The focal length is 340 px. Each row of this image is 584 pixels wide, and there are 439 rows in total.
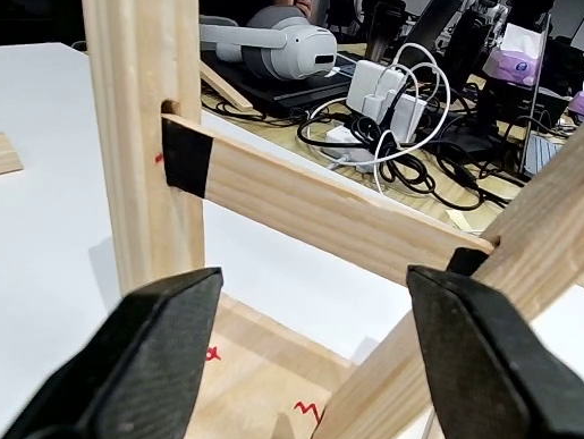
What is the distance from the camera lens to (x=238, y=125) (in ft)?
1.730

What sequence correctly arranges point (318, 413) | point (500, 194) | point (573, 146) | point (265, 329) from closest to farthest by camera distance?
point (573, 146) < point (318, 413) < point (265, 329) < point (500, 194)

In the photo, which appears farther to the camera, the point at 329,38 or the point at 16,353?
the point at 329,38

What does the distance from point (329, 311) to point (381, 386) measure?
13.5 cm

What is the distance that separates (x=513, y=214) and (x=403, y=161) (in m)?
0.380

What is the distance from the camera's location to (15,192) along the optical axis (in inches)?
11.87

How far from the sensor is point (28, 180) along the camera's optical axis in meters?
0.317

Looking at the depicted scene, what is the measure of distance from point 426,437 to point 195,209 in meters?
0.183

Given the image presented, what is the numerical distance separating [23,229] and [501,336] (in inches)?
12.46

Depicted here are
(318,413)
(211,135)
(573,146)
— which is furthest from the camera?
(318,413)

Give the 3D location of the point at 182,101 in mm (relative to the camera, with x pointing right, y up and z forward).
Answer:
(-43, 46, 144)

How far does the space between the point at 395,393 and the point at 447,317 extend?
5.8 centimetres

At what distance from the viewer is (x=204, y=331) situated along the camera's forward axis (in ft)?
0.290

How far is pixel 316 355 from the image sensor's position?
19.5cm

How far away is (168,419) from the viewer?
0.224ft

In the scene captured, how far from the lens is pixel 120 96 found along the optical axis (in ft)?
0.411

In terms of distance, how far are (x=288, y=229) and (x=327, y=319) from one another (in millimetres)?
140

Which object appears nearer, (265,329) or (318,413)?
(318,413)

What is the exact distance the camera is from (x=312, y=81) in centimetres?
70.2

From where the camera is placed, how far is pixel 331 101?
25.00 inches

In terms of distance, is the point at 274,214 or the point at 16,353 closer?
the point at 274,214

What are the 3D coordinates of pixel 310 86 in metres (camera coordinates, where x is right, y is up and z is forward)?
(0.036, 0.249, 0.678)

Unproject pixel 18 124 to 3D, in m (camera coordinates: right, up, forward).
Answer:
(-0.283, 0.097, 0.387)
